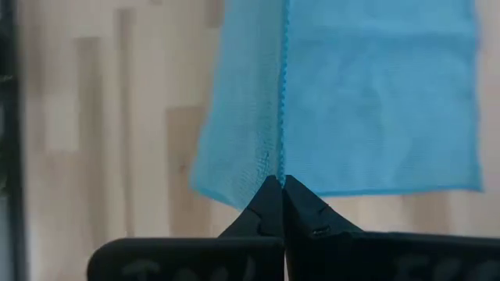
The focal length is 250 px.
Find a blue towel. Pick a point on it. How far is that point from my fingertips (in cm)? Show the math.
Where the fingertips would meet: at (275, 184), depth ≈ 10.9 cm
Blue towel: at (344, 108), depth ≈ 23.4 cm
Ahead = object depth - fingertip depth = 23.4 - 10.9 = 12.5 cm
Right of the fingertips ≈ 7.6 cm
Down from the fingertips ≈ -5.0 cm
Straight-line distance = √(ahead² + right² + down²) = √(12.5² + 7.6² + (-5.0)²) = 15.5 cm
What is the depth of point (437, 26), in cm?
23.3
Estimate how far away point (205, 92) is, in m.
0.24
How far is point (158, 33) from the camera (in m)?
0.24
